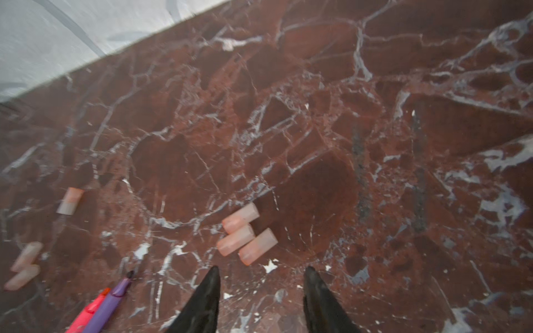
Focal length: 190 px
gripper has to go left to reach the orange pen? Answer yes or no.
yes
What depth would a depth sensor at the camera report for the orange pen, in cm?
20.8 centimetres
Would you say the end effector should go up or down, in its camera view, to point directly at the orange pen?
down
